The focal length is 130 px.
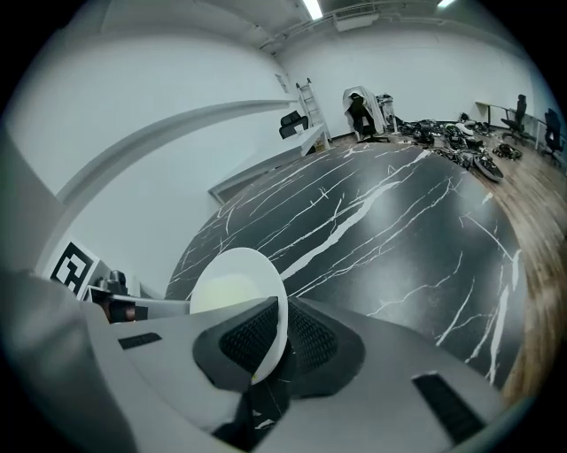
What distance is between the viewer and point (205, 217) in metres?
1.13

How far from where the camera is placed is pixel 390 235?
13.7 cm

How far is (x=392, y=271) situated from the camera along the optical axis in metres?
0.11

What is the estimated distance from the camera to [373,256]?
0.13 meters

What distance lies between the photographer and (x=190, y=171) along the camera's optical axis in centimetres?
101.5

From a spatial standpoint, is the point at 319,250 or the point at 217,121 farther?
the point at 217,121

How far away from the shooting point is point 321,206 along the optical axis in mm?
237

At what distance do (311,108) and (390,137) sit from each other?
7.574 ft

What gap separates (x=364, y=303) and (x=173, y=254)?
1.24 metres

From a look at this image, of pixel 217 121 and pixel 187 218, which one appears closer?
pixel 187 218

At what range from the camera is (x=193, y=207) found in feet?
3.42

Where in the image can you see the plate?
(236, 291)

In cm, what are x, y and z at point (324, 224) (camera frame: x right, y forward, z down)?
(6.1, 20.2, -0.8)

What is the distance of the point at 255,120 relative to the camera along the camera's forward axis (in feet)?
5.67

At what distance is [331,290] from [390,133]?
3723mm

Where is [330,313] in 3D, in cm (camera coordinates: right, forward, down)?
(3.0, 7.6, 5.4)

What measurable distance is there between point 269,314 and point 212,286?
9.8 centimetres

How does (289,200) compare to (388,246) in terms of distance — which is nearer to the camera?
(388,246)
